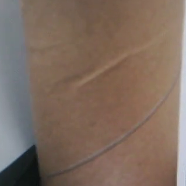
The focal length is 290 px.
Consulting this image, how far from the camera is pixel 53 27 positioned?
0.265 ft

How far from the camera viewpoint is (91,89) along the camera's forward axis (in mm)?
83

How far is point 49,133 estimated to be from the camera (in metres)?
0.091

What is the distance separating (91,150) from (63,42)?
1.30 inches

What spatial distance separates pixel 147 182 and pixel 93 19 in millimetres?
54

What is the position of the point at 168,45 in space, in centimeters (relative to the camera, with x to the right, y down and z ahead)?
(2.3, -1.5, 8.7)

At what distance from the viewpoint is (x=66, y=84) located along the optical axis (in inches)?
3.30

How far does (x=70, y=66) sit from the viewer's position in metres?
0.082

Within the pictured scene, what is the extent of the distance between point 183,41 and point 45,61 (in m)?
0.086

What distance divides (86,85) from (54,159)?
0.027 m

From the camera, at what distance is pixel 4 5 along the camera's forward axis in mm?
114

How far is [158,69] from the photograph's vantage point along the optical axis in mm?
86

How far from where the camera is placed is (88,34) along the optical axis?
0.079 m

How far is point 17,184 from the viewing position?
8.8 cm

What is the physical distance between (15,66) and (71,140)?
49 millimetres

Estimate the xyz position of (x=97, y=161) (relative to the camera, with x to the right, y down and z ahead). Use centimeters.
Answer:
(0.1, 2.1, 8.8)

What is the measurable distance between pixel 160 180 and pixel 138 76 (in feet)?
0.123

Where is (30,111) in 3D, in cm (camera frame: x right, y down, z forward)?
(-2.7, 0.8, 12.8)
